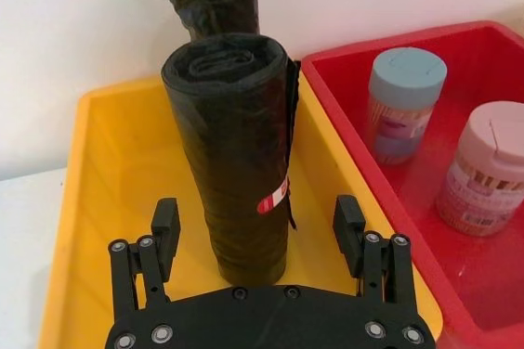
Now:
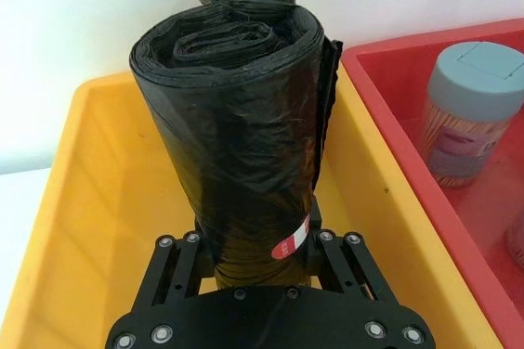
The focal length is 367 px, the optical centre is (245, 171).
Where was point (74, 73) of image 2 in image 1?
[73, 86]
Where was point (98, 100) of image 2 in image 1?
[96, 109]
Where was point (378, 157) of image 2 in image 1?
[330, 142]
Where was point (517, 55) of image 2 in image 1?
[432, 57]
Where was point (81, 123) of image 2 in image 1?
[86, 129]
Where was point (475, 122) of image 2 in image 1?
[405, 111]
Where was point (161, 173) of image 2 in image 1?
[153, 168]
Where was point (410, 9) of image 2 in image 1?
[353, 21]
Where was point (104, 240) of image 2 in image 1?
[112, 226]
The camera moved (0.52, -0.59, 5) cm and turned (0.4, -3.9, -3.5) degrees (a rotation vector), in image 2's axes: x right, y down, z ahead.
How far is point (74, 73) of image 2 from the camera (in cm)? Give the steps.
Match in image 1: (73, 86)
Lens distortion: small
Corrected for the turn = (73, 86) rotated by (-0.4, 3.9, 3.5) degrees = (108, 82)
Disparity in x = 108 - 74 = 34 px
Pixels from centre = 108 - 245 = -137 px
Depth = (focal length · move right - pixels from centre · move ahead) / disparity = (367 · 0.52 - (-137) · 5) / 34 = (190.84 - (-685)) / 34 = 875.84 / 34 = 25.8 cm
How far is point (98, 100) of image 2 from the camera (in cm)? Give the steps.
Match in image 1: (96, 109)
Lens distortion: small
Corrected for the turn = (96, 109) rotated by (-0.4, 3.9, 3.5) degrees = (128, 105)
Disparity in x = 128 - 98 = 30 px
Pixels from centre = 128 - 245 = -117 px
Depth = (focal length · move right - pixels from centre · move ahead) / disparity = (367 · 0.52 - (-117) · 5) / 30 = (190.84 - (-585)) / 30 = 775.84 / 30 = 25.9 cm
